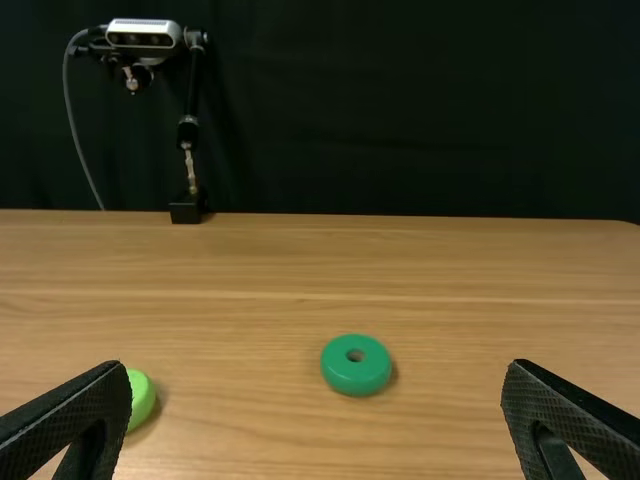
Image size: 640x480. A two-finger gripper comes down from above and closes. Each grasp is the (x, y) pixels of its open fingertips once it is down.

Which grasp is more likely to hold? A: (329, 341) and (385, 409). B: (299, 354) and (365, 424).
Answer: A

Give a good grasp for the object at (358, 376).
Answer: [[307, 366], [402, 376]]

